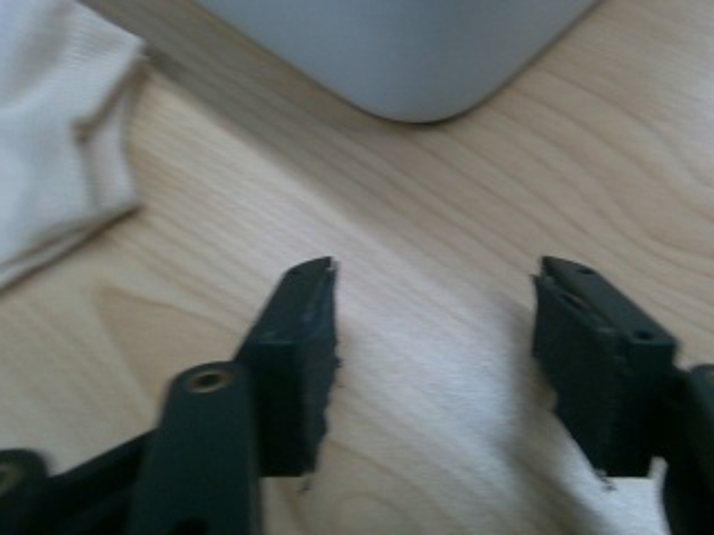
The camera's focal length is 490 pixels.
**Question:** Range to the sock seen at (12, 143)?
**Answer:** 0.147 meters

**Question:** Range to the spot at pixel (297, 119)?
**Answer:** 0.148 meters

**Question:** Range to the spot at pixel (648, 36)?
**Answer:** 0.152 meters

